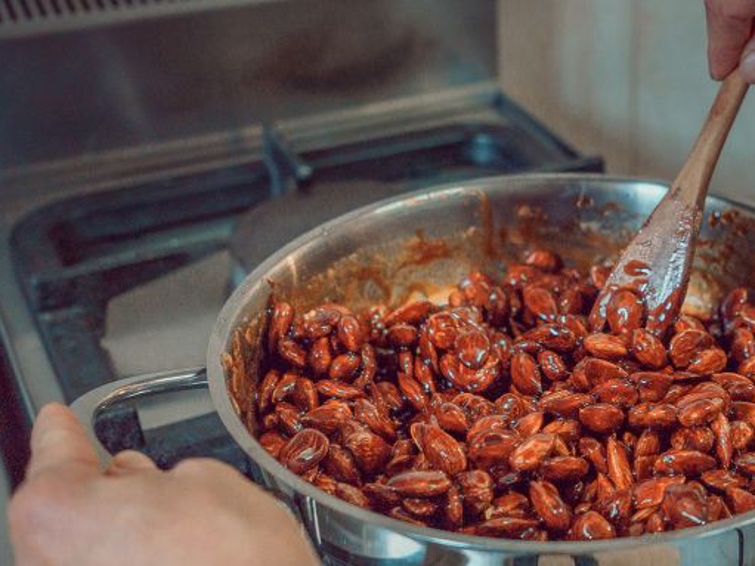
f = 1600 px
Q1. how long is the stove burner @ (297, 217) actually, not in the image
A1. The physical length of the stove burner @ (297, 217) comes to roughly 9.3cm.

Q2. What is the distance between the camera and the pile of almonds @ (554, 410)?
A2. The scene depth at the pile of almonds @ (554, 410) is 63.1cm.

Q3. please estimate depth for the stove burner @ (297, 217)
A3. The scene depth at the stove burner @ (297, 217) is 80.3cm.

